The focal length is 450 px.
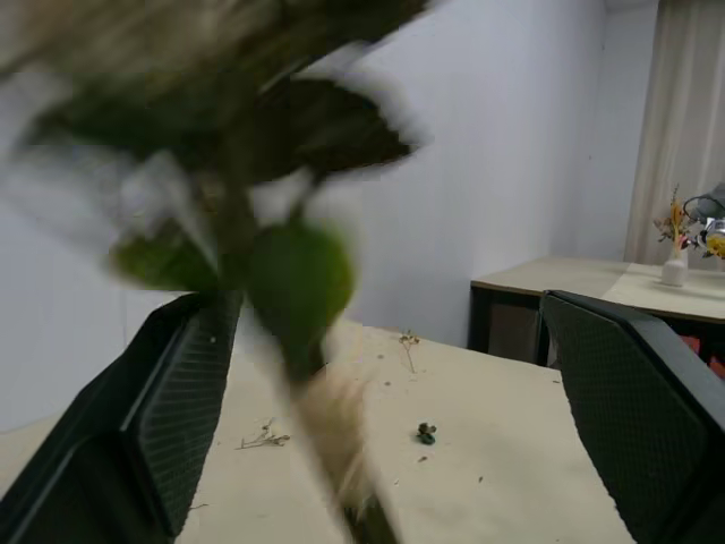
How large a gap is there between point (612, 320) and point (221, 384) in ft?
0.243

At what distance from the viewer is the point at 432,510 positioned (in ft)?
1.302

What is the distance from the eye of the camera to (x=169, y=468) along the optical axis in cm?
6.6

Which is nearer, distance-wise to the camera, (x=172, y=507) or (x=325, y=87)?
(x=172, y=507)

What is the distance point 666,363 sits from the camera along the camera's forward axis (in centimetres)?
6.6

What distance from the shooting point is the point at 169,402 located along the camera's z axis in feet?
0.217

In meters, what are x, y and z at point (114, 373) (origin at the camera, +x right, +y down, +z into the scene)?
(-0.037, 0.015, 0.065)

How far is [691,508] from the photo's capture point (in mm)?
61

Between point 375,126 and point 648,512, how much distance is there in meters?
0.087

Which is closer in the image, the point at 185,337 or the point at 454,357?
the point at 185,337

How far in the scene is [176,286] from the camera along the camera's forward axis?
3.48 inches

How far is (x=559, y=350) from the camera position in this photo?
0.322 feet

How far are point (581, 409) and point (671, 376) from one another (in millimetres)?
25

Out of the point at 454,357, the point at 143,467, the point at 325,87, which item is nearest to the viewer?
the point at 143,467

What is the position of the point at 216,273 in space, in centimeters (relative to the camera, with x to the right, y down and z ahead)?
(-3.0, 0.0, 9.1)

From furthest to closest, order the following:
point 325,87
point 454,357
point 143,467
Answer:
point 454,357 > point 325,87 > point 143,467

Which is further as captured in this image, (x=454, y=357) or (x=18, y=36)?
(x=454, y=357)

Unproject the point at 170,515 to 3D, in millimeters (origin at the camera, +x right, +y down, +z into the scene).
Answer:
(-29, 37, 67)

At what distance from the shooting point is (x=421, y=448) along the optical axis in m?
0.497

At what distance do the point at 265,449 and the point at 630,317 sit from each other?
44.5 centimetres

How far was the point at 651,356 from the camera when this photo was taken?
0.068 meters
